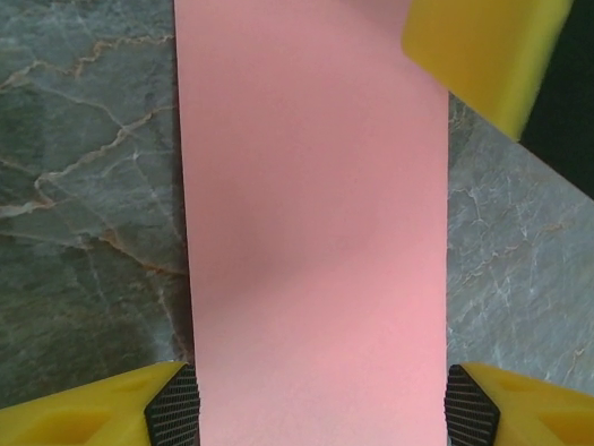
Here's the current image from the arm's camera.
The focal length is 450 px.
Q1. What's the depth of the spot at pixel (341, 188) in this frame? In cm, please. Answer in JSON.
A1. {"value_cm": 12.6}

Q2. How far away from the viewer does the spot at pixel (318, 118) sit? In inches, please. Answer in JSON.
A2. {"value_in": 4.7}

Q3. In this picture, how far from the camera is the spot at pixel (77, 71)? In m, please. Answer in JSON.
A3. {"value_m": 0.085}

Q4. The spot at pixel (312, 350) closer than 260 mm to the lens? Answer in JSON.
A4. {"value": true}

